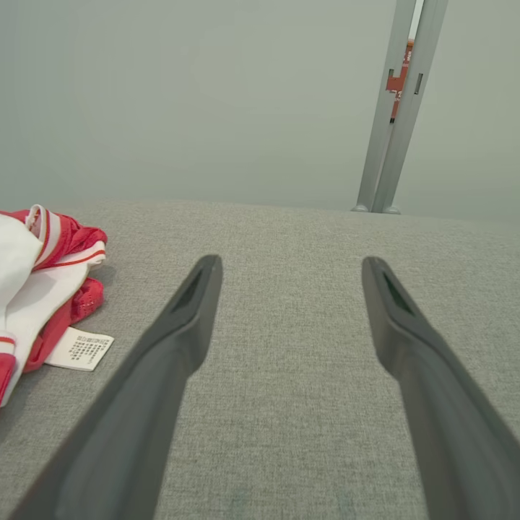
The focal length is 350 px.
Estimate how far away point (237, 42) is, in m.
0.579
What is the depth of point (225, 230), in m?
0.356
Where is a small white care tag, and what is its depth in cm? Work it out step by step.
Location: (80, 349)
Opposite edges: (74, 369), (83, 331)
Size in pixels = √((83 − 74)² + (369 − 331)²) = 39 px
Real size ≈ 2.5 cm
Distance = focal length × real size / size in pixels = 350 × 2.5 / 39 = 22.4 cm
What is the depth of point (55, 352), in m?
0.213
